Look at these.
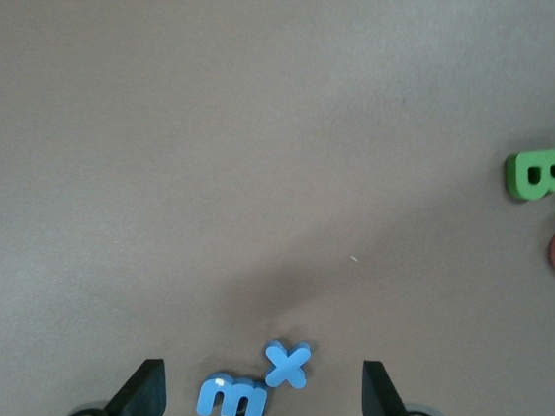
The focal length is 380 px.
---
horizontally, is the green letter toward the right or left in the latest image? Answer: Right.
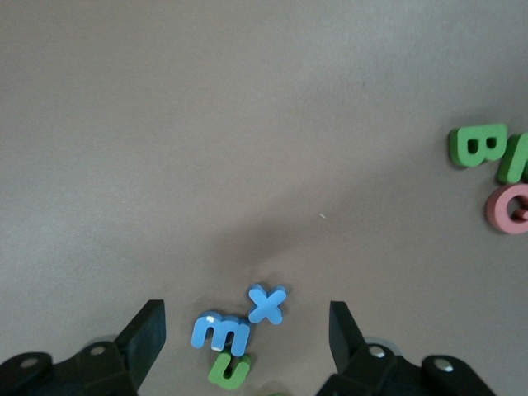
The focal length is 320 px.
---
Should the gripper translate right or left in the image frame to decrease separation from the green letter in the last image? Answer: Right.
